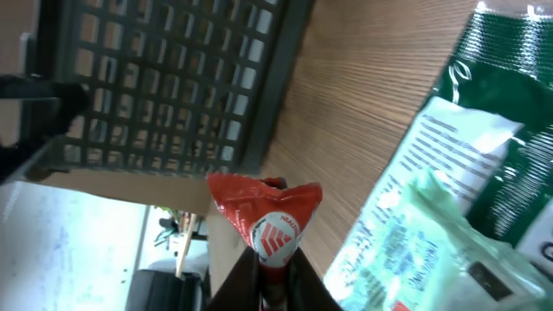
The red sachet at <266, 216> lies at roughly 8.6 centimeters from the camera.
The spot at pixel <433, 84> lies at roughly 15.5 centimeters from the camera.
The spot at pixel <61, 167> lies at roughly 32.5 centimeters from the camera.
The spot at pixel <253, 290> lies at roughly 6.5 centimeters from the camera.
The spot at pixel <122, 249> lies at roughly 249.2 centimeters from the camera.
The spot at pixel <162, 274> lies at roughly 245.6 centimeters from the camera.
